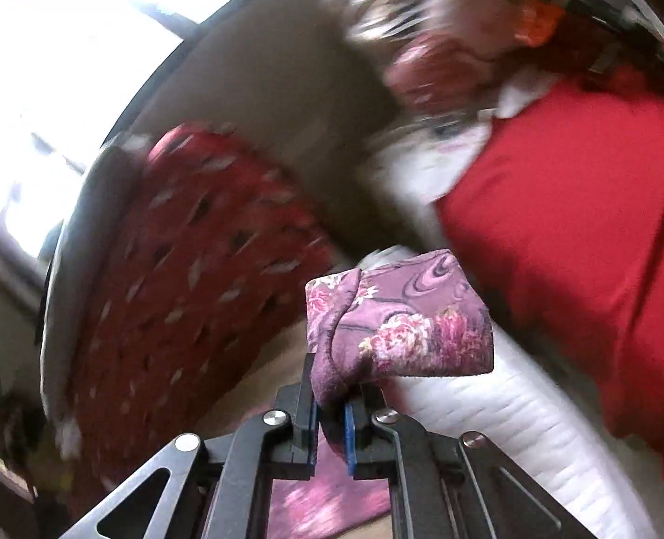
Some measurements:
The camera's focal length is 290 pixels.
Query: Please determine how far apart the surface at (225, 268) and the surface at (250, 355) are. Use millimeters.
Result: 165
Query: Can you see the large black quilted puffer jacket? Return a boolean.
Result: False
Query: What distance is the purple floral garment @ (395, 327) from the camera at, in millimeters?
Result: 97
